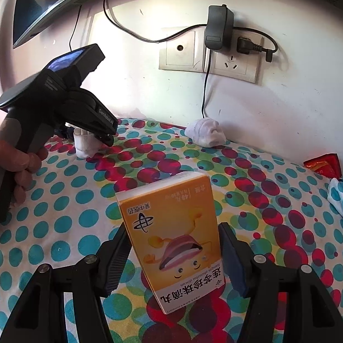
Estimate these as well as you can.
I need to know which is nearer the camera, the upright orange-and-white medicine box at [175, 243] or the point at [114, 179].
The upright orange-and-white medicine box at [175, 243]
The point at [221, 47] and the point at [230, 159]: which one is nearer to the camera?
The point at [221, 47]
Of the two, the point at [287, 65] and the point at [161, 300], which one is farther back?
The point at [287, 65]
